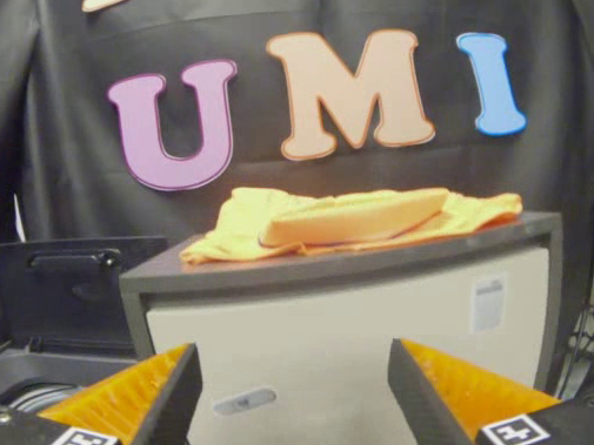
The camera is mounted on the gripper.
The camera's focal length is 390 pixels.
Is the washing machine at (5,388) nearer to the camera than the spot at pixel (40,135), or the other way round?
washing machine at (5,388)
